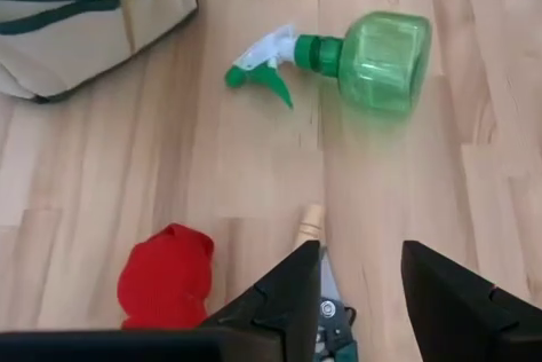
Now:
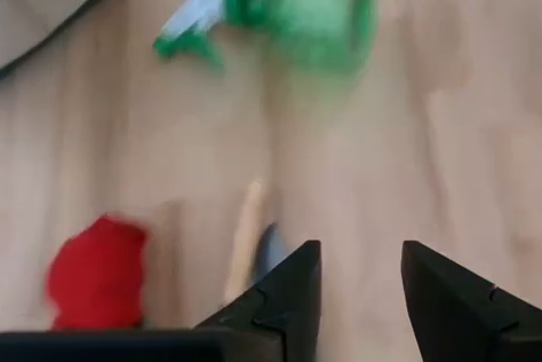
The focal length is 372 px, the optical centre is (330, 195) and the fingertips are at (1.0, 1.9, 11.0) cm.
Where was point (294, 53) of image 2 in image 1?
[351, 98]
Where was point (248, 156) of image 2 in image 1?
[304, 184]
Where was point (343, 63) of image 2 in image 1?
[394, 112]
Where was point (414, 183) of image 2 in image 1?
[448, 221]
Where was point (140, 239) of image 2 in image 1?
[207, 250]
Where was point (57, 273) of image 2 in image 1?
[124, 276]
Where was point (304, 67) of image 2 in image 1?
[358, 111]
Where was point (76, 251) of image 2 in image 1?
[142, 257]
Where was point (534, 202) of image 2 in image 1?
out of view
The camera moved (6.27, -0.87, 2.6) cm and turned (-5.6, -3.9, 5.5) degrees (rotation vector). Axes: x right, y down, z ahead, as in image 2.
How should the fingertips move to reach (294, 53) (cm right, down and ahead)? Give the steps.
Match in image 1: (351, 98)
Lens distortion: small
With the camera's turn undone = (351, 98) rotated by (5.6, 3.9, -5.5) degrees = (366, 55)
Parallax in x = 366 - 294 = 72 px
Pixels from centre = 366 - 330 = 36 px
Depth = (focal length × move right - pixels from centre × move ahead) / parallax = (372 × 6.27 - 36 × 2.6) / 72 = (2332.44 - 93.6) / 72 = 2238.84 / 72 = 31.1 cm
Right of the camera = (x - centre x) × depth / focal length = (294 - 330) × 31.1 / 372 = -3.0 cm
Down from the camera = (y - centre y) × depth / focal length = (53 - 195) × 31.1 / 372 = -11.9 cm
From the fingertips = (right, down, depth) - fingertips = (-3.0, -11.9, 31.1) - (1.0, 1.9, 11.0) = (-4.0, -13.8, 20.1) cm
Would closing now pinch that exact spot? no
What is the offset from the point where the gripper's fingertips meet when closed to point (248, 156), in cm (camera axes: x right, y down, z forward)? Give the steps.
Match in image 1: (304, 184)
Lens distortion: small
With the camera's turn undone = (304, 184) rotated by (5.6, 3.9, -5.5) degrees = (327, 149)
Parallax in x = 327 - 248 = 79 px
Pixels from centre = 327 - 330 = -3 px
Depth = (focal length × move right - pixels from centre × move ahead) / parallax = (372 × 6.27 - (-3) × 2.6) / 79 = (2332.44 - (-7.8)) / 79 = 2340.24 / 79 = 29.6 cm
Right of the camera = (x - centre x) × depth / focal length = (248 - 330) × 29.6 / 372 = -6.5 cm
Down from the camera = (y - centre y) × depth / focal length = (156 - 195) × 29.6 / 372 = -3.1 cm
From the fingertips = (right, down, depth) - fingertips = (-6.5, -3.1, 29.6) - (1.0, 1.9, 11.0) = (-7.5, -5.0, 18.6) cm
Would closing now pinch that exact spot? no
